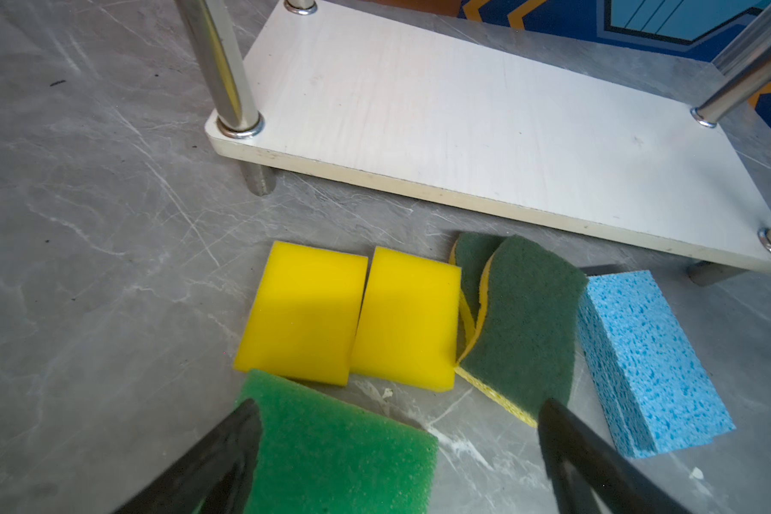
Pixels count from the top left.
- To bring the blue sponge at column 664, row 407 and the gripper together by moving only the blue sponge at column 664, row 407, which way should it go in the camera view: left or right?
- left
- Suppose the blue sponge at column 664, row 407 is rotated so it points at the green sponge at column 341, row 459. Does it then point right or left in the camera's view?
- left
